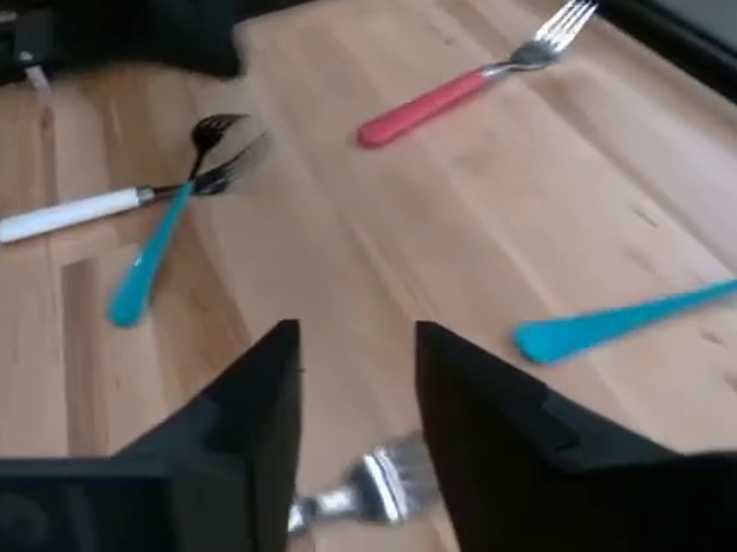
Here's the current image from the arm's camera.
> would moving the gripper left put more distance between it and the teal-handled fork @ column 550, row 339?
yes
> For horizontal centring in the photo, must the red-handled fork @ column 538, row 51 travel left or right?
left
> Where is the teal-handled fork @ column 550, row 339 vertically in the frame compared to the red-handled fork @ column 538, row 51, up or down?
down
